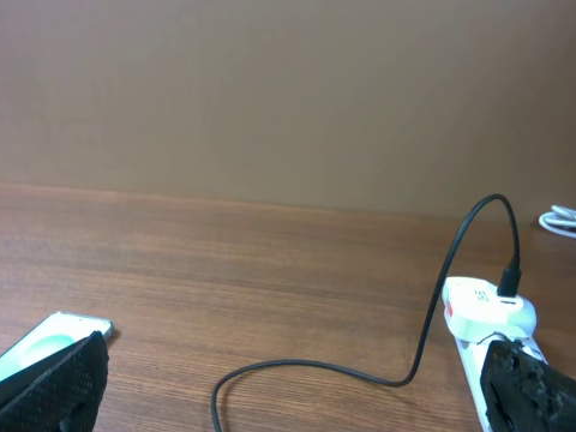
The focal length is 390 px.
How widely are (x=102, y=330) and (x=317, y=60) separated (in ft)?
1.434

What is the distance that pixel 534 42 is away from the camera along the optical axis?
1.671 ft

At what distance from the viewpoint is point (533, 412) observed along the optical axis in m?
0.075

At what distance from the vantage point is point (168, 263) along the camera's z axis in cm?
48.2

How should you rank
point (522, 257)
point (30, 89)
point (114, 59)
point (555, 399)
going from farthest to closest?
point (30, 89), point (114, 59), point (522, 257), point (555, 399)

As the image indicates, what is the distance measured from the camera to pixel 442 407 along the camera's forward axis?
0.302 metres

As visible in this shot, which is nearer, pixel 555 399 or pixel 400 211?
pixel 555 399

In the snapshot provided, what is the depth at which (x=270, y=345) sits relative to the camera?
36.0 centimetres

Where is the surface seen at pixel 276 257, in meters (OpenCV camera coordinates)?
(-0.014, 0.053, 0.501)

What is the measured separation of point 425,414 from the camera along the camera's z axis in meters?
0.297

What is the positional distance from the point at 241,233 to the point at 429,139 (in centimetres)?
31.3

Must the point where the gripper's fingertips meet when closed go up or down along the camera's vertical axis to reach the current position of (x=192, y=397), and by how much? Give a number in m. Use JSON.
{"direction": "down", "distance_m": 0.108}

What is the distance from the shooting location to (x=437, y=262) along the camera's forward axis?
0.501 metres

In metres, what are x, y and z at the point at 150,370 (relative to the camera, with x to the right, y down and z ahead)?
(-0.115, 0.130, 0.329)

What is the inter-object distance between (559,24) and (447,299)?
41.2 centimetres

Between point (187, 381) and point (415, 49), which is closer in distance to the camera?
point (187, 381)

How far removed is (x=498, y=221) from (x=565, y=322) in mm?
247

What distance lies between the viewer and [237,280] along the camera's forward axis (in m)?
0.454

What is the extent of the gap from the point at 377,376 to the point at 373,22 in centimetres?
44.7

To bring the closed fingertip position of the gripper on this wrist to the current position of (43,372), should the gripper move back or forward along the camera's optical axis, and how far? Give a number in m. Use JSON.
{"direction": "back", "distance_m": 0.022}

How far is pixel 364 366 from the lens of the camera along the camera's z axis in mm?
339

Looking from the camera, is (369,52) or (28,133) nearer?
(369,52)

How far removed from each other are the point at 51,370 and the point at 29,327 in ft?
1.205

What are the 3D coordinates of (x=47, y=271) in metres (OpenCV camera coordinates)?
(-0.280, 0.065, 0.457)

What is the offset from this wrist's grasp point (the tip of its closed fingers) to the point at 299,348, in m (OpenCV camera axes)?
(0.009, 0.087, 0.261)

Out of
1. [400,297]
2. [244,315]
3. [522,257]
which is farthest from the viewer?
[522,257]

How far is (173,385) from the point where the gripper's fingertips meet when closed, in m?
0.261
